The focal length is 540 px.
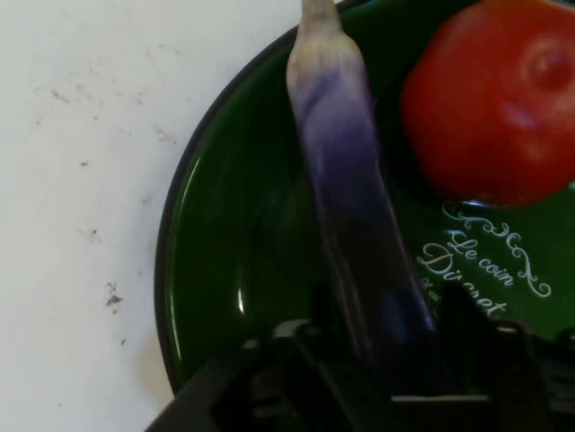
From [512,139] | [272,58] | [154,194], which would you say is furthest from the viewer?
[154,194]

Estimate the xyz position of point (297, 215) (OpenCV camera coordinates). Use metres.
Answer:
(0.004, 0.000, 0.220)

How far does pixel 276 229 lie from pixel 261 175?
23 millimetres

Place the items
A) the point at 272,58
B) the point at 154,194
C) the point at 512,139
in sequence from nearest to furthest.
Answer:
the point at 512,139 → the point at 272,58 → the point at 154,194

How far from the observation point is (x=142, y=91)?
240 mm

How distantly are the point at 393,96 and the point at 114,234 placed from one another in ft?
0.422

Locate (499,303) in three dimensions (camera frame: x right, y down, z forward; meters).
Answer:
(0.083, 0.035, 0.214)

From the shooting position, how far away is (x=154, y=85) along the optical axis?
0.241 m

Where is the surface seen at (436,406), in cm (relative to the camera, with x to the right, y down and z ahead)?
(2.9, 3.7, 10.6)

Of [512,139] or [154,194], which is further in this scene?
[154,194]

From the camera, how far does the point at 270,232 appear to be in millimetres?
219

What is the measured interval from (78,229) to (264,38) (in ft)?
0.379

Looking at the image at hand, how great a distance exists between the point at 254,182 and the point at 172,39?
8.2 centimetres

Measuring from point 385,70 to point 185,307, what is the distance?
11.8 cm

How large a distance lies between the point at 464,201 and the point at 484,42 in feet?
0.185

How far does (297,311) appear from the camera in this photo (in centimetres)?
21.5

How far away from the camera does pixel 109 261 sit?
0.228 metres

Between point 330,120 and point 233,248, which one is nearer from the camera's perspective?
point 330,120

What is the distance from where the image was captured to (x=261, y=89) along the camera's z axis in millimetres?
202

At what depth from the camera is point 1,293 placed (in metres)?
0.228

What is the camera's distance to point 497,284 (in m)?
0.215

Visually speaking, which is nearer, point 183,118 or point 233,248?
point 233,248

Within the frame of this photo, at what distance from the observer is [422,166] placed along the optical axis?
0.200 metres
